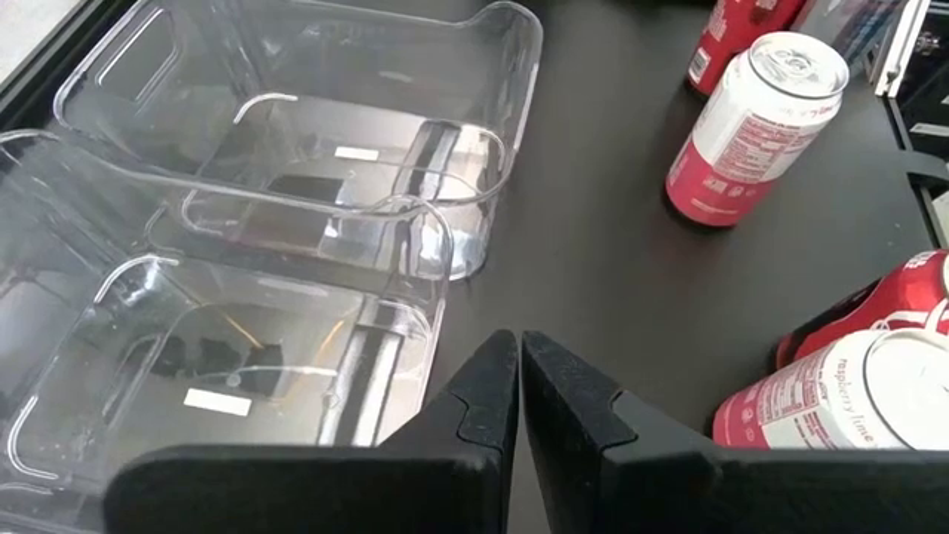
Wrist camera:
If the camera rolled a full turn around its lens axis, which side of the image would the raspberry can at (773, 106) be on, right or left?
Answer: Right.
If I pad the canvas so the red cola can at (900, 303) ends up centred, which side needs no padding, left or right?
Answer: Left.
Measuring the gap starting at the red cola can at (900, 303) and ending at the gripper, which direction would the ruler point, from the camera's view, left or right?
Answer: Left.
